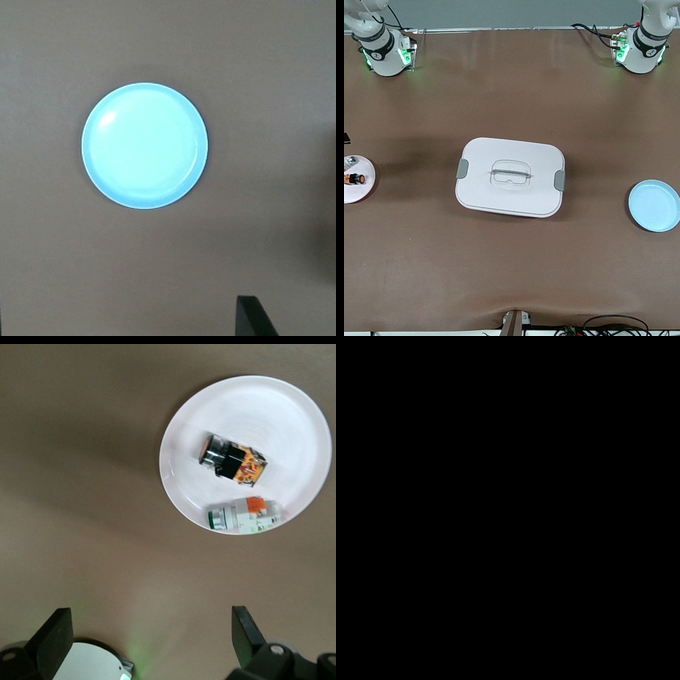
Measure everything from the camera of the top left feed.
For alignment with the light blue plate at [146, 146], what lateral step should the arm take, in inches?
0.6 inches right
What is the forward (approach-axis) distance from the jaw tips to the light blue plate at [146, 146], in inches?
17.6 inches
